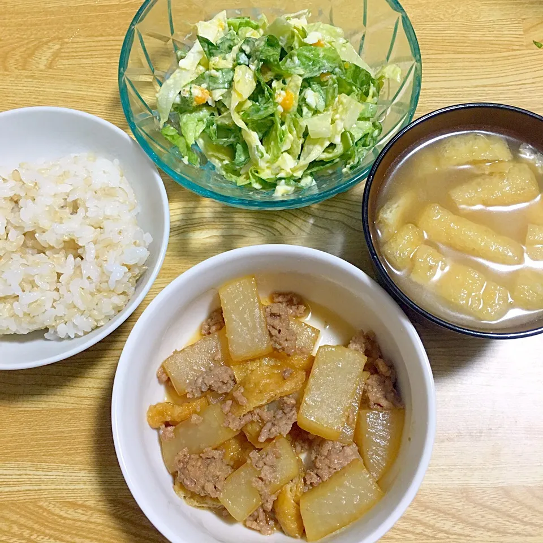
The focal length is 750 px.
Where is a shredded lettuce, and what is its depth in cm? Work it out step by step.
Pixel: (272, 101)
Endpoints: (158, 98), (375, 104)
Size in pixels = sqrt((375 - 158)**2 + (104 - 98)**2) = 217 px
True size ~ 10.9 cm
Distance = focal length * true size / size in pixels = 750 * 10.9 / 217 = 37.7 cm
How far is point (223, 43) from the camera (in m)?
0.381
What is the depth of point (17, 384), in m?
0.392
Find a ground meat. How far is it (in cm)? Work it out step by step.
Pixel: (282, 320)
Endpoints: (282, 352), (285, 292)
Size in pixels = sqrt((285 - 282)**2 + (352 - 292)**2) = 60 px
True size ~ 3.0 cm
Distance = focal length * true size / size in pixels = 750 * 3.0 / 60 = 37.5 cm
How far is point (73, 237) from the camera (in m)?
0.376
